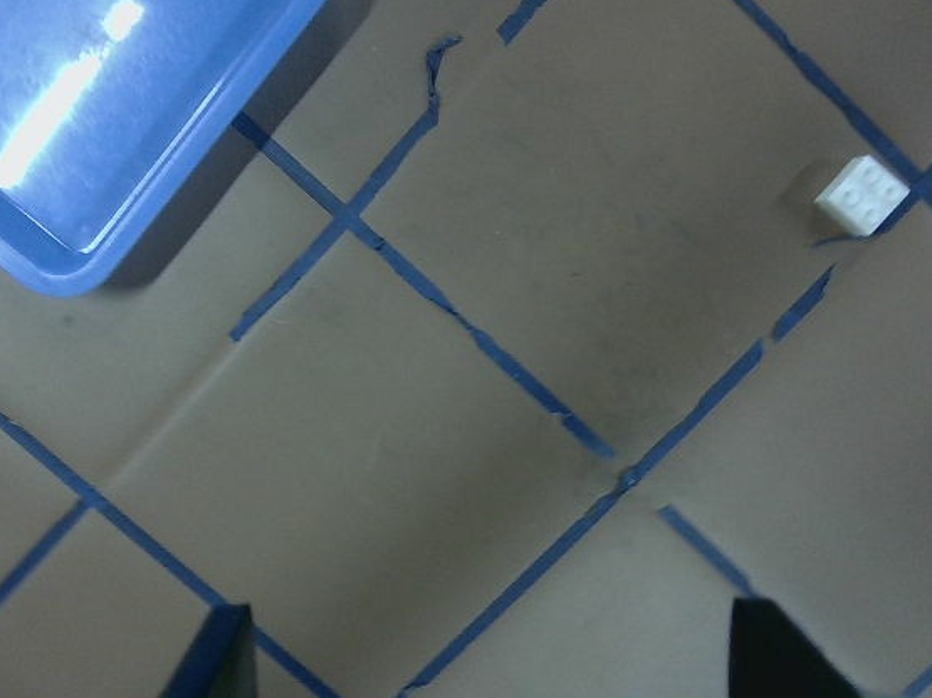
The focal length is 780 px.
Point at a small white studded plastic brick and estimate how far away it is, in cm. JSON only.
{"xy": [865, 192], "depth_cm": 43.0}
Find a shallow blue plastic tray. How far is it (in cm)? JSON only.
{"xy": [69, 71], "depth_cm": 45.1}
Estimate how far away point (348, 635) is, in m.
0.503
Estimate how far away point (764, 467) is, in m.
0.479
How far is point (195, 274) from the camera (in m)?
0.468
